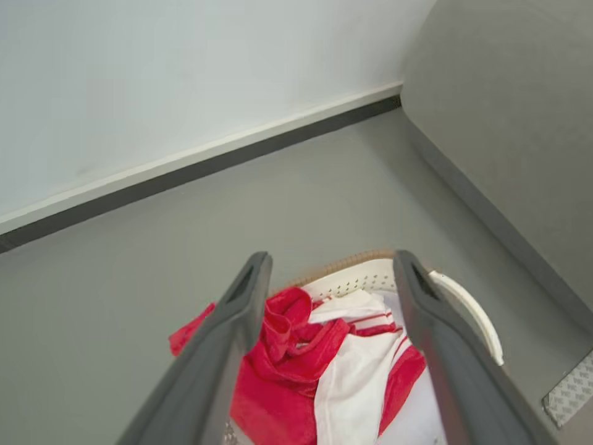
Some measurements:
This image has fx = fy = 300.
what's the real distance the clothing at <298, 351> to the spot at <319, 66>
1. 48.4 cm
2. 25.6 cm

1.

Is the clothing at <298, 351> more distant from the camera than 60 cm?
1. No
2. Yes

1.

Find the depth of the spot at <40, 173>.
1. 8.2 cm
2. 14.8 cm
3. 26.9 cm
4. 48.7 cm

4.

